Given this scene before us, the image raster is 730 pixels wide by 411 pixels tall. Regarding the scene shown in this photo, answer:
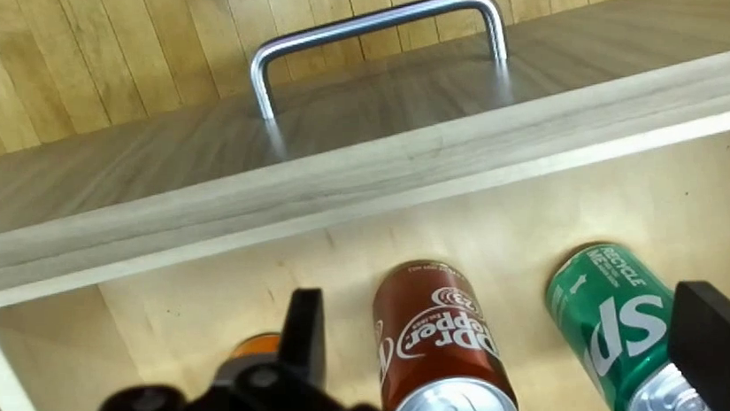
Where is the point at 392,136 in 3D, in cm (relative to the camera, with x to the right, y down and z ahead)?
(0.9, -2.2, 21.1)

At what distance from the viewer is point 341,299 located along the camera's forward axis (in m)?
0.353

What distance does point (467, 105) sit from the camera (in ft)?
0.724

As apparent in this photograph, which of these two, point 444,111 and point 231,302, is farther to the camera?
point 231,302

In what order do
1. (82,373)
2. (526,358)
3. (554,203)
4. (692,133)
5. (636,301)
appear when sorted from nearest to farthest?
(692,133)
(636,301)
(82,373)
(554,203)
(526,358)

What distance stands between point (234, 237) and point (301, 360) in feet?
0.380

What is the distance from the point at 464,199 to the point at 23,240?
20.3 centimetres

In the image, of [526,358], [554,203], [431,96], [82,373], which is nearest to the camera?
[431,96]

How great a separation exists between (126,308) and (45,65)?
2.519 ft

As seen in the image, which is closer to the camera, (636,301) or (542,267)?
(636,301)

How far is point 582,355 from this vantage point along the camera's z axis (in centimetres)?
30.2

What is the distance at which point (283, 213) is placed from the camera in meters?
0.218

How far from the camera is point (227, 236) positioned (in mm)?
232

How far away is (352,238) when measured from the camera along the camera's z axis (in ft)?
1.116

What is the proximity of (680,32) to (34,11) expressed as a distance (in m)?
0.955

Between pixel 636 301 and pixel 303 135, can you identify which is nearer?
pixel 303 135

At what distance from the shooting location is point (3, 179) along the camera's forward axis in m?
0.293

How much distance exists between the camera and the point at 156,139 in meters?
0.295

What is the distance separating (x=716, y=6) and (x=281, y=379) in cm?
24.9

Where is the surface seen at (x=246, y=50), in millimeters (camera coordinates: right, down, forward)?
(-178, -231, 987)

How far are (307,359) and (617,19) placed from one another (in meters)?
0.237

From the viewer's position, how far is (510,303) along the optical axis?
14.08 inches

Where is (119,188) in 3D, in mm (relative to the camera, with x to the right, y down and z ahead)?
(-87, -6, 233)
